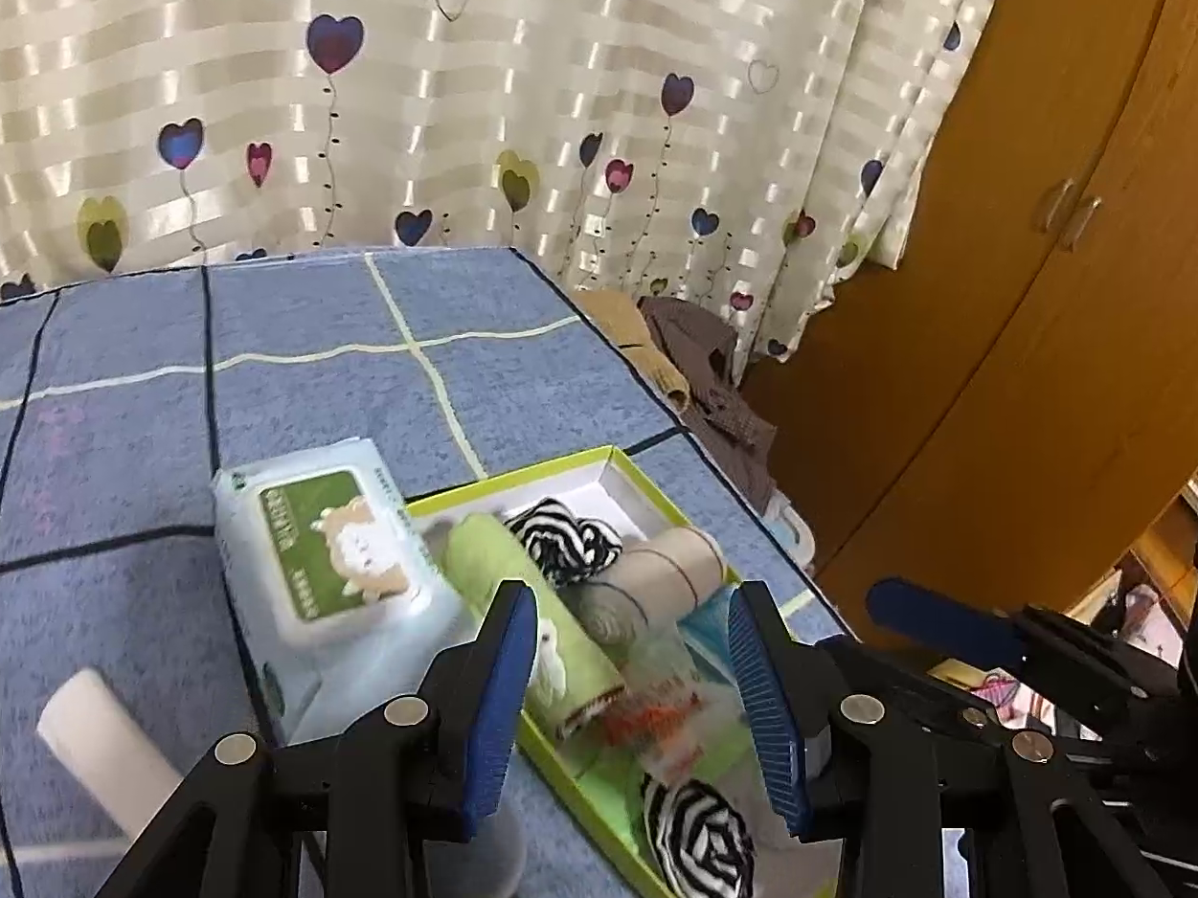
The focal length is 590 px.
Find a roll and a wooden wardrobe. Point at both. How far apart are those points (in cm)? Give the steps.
Roll: at (670, 572), depth ≈ 29.5 cm
Wooden wardrobe: at (968, 421), depth ≈ 87.8 cm
Offset in the image plane ≈ 56.7 cm
Depth offset = 87.8 - 29.5 = 58.3 cm
Distance = sqrt(offset in the image plane^2 + depth offset^2) = sqrt(56.7^2 + 58.3^2) = 81.3 cm
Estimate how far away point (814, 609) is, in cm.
36.5
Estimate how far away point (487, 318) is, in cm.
50.5
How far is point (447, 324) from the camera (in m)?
0.48
